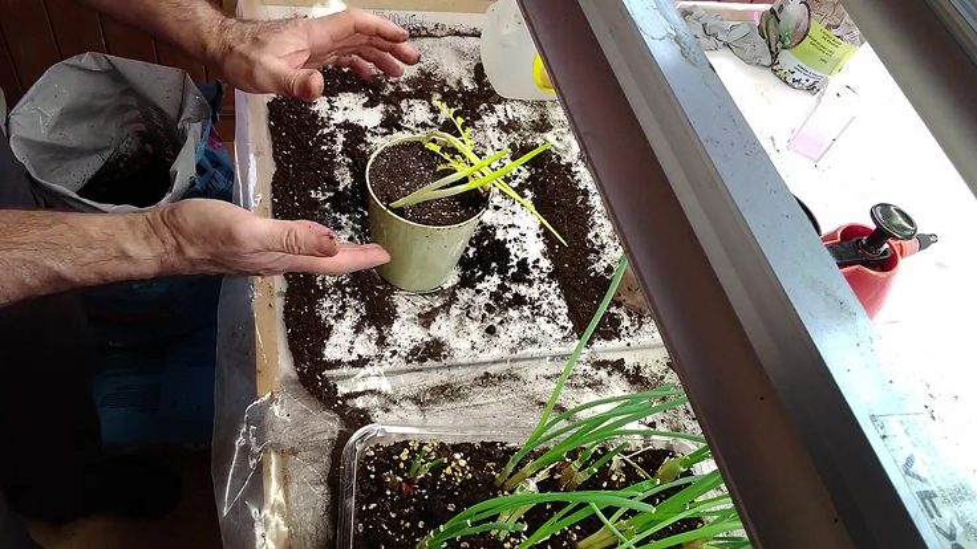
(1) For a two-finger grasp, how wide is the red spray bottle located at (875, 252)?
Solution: 0.090 m.
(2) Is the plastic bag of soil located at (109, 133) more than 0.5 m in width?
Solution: No.
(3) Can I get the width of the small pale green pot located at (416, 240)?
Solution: 0.122 m.
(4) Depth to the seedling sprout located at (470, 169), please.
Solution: 0.750 m.
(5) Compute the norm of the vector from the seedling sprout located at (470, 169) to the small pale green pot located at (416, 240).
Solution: 0.078 m.
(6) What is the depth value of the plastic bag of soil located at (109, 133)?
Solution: 0.920 m.
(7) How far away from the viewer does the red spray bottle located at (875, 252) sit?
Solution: 0.725 m.
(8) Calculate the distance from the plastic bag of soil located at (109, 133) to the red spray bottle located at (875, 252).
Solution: 0.738 m.
